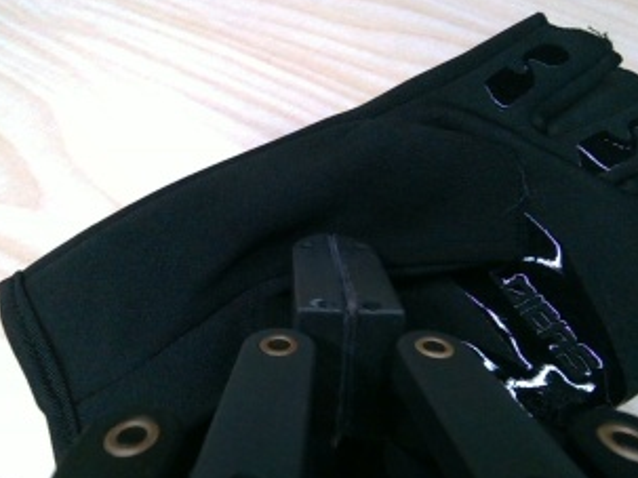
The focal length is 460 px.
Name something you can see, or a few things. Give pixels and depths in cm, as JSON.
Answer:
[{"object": "black glove", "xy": [344, 186], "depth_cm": 10.7}]

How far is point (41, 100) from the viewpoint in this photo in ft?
0.474

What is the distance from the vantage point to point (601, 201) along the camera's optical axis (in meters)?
0.112

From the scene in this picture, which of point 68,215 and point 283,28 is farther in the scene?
point 283,28

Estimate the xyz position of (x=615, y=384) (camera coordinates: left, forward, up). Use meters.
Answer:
(-0.057, 0.093, -0.028)

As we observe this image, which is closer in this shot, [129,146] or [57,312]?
[57,312]

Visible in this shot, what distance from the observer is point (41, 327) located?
0.291ft

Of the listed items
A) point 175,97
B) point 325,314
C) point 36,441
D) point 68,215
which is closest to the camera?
point 325,314

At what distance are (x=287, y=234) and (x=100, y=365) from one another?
0.157 feet

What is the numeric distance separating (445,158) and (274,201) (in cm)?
4.5

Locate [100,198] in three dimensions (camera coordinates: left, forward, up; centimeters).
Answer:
(6.5, 13.1, 1.2)

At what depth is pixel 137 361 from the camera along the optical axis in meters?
0.088

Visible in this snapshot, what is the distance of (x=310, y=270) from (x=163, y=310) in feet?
0.104

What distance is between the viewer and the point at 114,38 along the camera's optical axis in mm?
157

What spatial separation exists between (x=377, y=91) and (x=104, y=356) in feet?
0.377

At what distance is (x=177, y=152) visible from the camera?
139 mm

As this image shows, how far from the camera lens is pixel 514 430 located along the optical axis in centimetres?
5.5

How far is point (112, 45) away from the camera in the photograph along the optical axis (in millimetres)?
156
